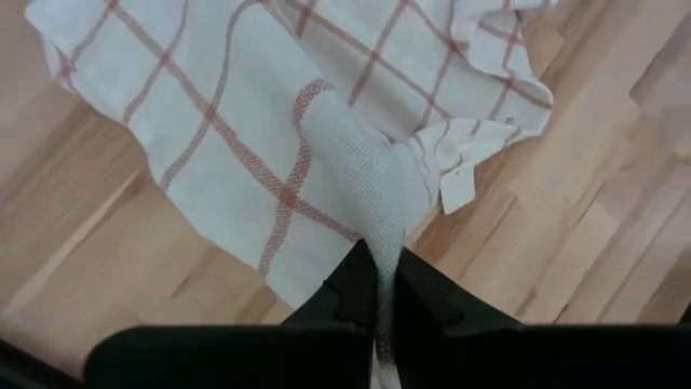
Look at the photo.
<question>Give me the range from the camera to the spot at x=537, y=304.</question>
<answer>approximately 0.363m</answer>
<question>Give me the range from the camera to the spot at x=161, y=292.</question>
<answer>approximately 0.284m</answer>
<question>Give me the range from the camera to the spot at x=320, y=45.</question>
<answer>approximately 0.291m</answer>
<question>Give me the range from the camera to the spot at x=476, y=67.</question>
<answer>approximately 0.318m</answer>
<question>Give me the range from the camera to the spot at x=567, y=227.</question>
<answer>approximately 0.364m</answer>
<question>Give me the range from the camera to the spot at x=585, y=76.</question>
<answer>approximately 0.357m</answer>
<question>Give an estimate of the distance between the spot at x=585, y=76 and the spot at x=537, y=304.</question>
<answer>approximately 0.241m</answer>
